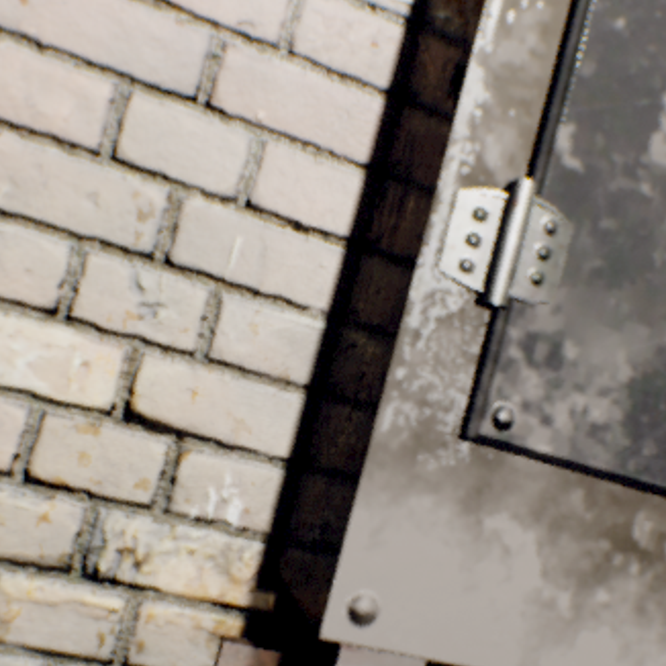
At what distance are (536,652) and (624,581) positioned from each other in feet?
0.32

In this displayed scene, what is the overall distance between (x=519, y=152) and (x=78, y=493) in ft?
1.87

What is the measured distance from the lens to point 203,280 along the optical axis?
781mm

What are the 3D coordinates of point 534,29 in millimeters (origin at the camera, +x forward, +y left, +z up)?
(565, -159, 232)

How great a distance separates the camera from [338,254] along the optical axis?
0.82 metres

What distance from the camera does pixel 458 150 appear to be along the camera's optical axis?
54 cm

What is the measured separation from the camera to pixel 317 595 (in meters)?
0.50

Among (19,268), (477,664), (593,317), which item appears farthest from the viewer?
(19,268)

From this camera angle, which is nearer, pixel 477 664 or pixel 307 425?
pixel 477 664

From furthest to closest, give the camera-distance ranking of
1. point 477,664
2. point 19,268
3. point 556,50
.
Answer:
point 19,268 > point 556,50 > point 477,664

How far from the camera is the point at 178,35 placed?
0.81 m

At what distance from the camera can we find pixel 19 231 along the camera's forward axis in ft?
2.44

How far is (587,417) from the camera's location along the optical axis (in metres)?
0.52

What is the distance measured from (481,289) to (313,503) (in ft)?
0.83

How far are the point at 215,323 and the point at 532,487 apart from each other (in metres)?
0.42

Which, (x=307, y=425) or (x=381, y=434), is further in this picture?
(x=307, y=425)

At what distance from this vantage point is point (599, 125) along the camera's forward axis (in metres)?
0.55

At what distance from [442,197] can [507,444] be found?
0.20 meters

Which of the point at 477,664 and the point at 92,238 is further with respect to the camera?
the point at 92,238

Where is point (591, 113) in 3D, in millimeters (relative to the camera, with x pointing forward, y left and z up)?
(551, -203, 166)

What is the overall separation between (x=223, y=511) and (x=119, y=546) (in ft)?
0.41

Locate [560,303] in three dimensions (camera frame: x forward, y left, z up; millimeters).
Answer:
(525, -179, 19)

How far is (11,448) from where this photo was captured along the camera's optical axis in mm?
713
